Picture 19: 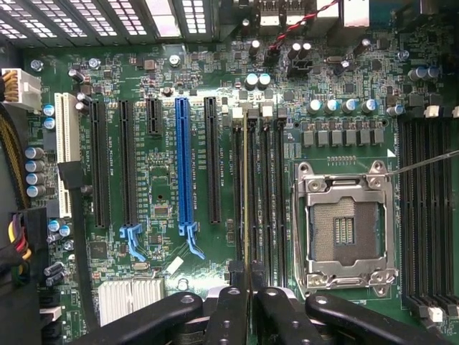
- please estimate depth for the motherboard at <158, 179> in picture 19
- 20.9 centimetres
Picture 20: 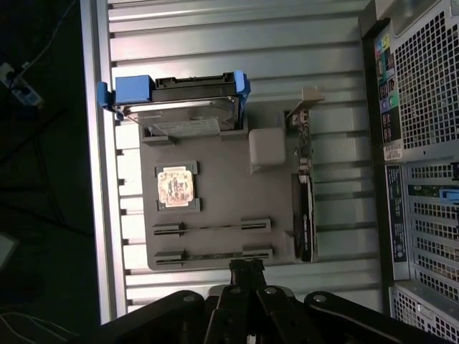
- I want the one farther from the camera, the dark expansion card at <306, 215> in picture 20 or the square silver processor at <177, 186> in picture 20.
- the square silver processor
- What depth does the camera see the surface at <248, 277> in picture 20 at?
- 12.7 centimetres
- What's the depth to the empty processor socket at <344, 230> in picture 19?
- 21.0 centimetres
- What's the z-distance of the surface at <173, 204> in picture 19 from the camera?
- 20.9 centimetres
